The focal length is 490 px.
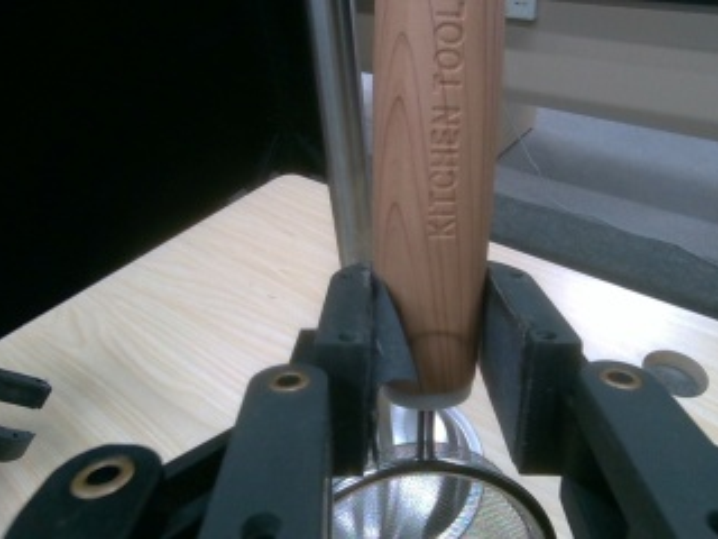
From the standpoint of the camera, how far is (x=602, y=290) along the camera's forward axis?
469mm

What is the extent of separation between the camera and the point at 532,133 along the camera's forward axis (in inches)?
89.69

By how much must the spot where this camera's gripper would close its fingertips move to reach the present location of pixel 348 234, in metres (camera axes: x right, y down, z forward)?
(-0.019, -0.023, 0.125)

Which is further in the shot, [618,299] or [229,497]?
[618,299]

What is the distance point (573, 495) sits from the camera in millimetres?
71

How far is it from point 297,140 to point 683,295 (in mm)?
1288

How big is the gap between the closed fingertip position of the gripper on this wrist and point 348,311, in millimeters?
31

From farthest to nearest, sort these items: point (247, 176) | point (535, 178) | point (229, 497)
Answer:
point (535, 178)
point (247, 176)
point (229, 497)

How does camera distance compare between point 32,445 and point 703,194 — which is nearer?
point 32,445

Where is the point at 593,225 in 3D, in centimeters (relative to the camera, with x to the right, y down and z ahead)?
(84.3, -15.7, 171.0)

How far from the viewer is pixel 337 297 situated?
3.56 inches

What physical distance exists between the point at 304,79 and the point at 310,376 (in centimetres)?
148.9

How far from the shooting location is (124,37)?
3.793ft

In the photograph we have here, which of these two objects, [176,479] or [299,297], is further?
[299,297]

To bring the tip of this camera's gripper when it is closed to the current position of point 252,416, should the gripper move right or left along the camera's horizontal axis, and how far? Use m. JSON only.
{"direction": "left", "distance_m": 0.028}

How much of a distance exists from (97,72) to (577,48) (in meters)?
1.32

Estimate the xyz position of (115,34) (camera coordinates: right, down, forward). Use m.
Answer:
(-0.557, -0.538, 1.139)

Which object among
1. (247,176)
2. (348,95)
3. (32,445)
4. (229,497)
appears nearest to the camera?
(229,497)

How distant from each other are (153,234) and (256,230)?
0.93m

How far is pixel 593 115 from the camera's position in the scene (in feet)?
5.00

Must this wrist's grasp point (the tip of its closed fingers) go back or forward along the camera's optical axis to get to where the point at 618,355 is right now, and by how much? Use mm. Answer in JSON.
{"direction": "forward", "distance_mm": 295}

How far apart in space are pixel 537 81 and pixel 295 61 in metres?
0.79

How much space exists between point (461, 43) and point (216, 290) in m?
0.48

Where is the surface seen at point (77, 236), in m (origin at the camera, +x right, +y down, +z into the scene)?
(-0.689, -0.080, 1.226)

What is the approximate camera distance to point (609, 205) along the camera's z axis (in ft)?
5.89

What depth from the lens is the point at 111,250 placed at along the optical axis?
131.7 cm

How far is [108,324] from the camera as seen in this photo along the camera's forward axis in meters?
0.50
